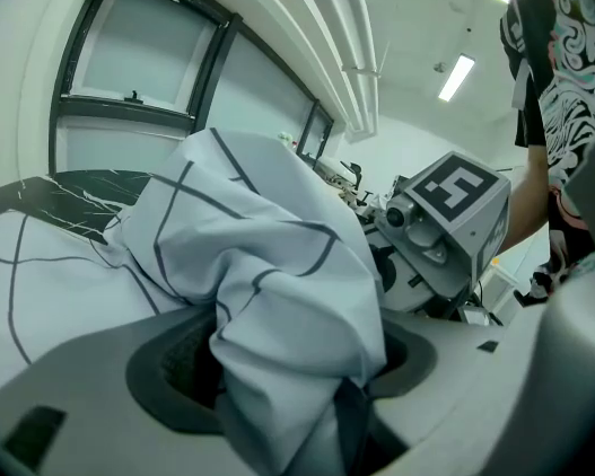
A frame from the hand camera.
The depth at the spot at (192, 126) is 89 centimetres.
From the viewpoint of this photo, the spot at (329, 61) is 118 centimetres away.
The distance from the camera to the spot at (417, 169) is 310 centimetres.
